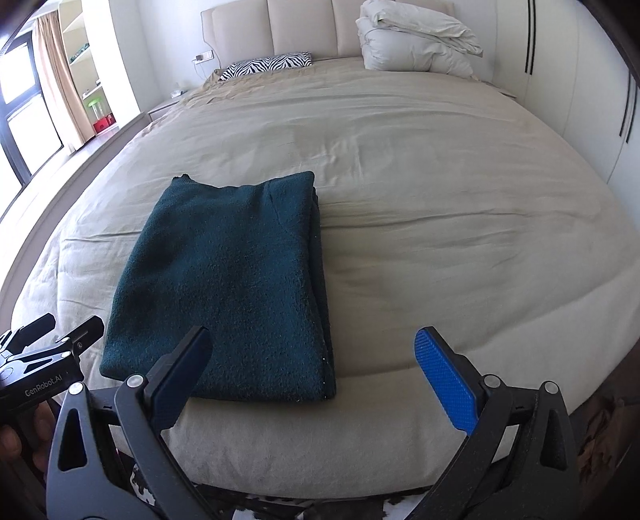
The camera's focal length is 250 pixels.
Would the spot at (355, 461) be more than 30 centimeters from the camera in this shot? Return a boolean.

false

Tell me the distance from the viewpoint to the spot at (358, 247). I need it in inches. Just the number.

10.1

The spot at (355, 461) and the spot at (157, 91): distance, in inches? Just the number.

102.7

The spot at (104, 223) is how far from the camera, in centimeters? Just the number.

36.1

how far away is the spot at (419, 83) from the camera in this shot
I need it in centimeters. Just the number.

73.6

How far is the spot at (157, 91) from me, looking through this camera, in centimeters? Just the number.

152.8

